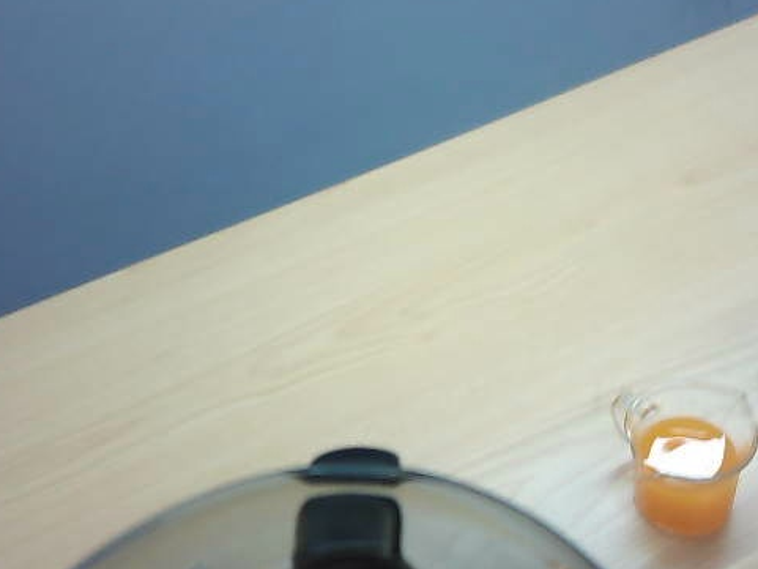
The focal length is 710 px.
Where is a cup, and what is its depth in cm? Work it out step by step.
Pixel: (691, 434)
Opposite edges: (633, 466), (755, 450)
Apparent size = sqrt((755 - 633)^2 + (466 - 450)^2) = 123 px
Actual size: about 5.7 cm
Distance from the camera = focal length * actual size / apparent size = 710 * 5.7 / 123 = 32.9 cm
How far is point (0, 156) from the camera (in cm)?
137.6
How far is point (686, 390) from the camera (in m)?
0.43
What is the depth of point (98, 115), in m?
1.41
